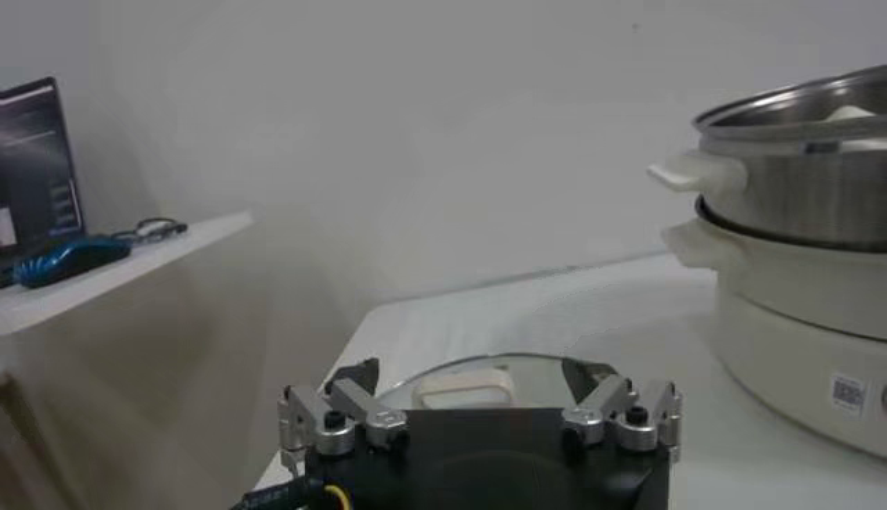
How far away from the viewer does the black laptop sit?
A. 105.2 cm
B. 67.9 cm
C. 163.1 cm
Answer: B
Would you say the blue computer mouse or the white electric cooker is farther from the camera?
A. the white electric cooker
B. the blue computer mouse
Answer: B
